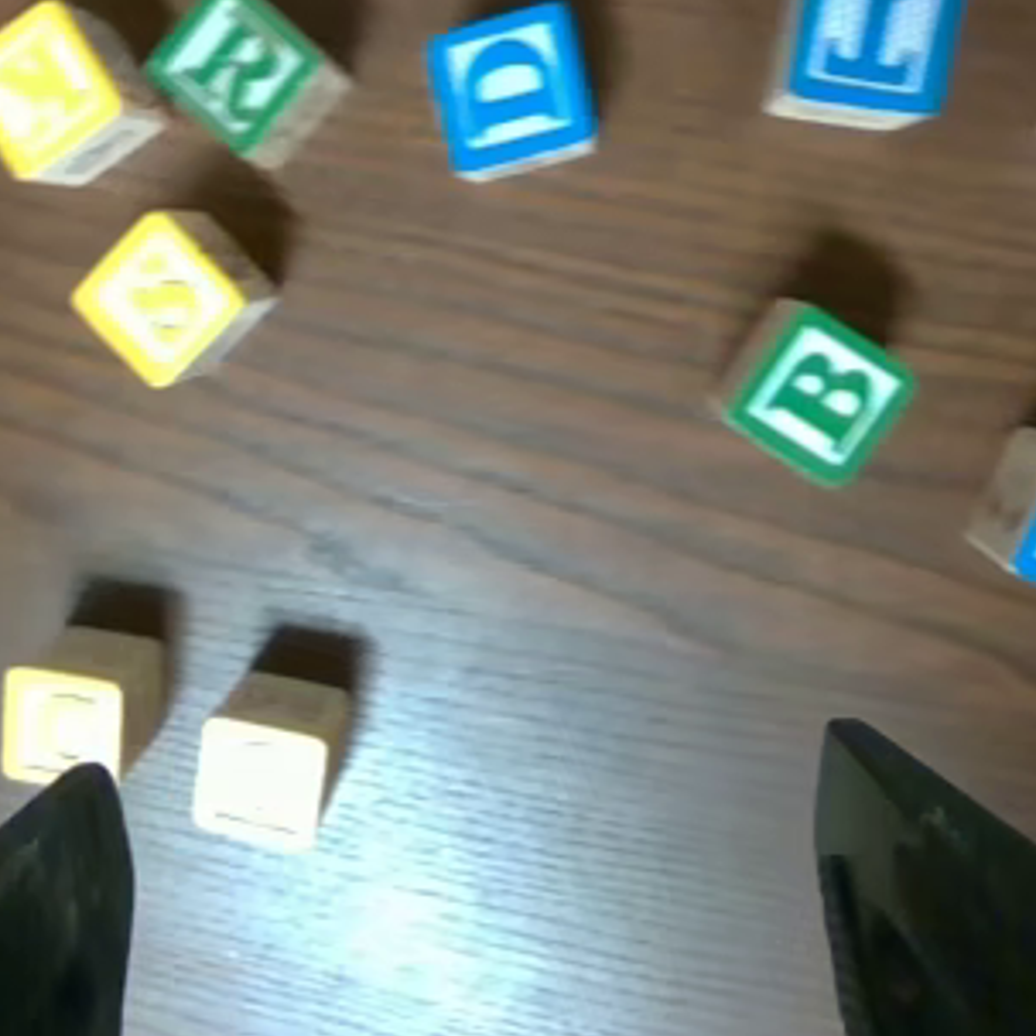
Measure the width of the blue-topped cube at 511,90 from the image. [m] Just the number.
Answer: 0.03
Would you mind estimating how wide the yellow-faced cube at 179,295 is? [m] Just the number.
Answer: 0.04
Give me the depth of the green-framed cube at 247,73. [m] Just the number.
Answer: 0.24
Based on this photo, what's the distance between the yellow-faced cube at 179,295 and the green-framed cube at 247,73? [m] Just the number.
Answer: 0.05
